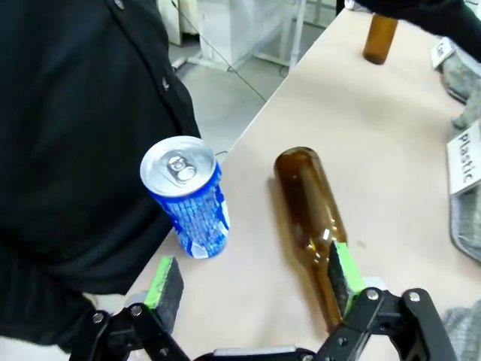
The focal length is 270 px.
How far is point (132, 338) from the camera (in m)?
0.09
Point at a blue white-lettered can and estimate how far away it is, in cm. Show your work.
Location: (181, 173)
Edges: (165, 211), (220, 178)
Span in the image = √((220 - 165)² + (211 - 178)²) = 64 px
Real span ≈ 4.4 cm
Depth = focal length × real span / span in the image = 270 × 4.4 / 64 = 18.6 cm
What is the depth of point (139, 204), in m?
0.29
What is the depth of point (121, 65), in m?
0.22
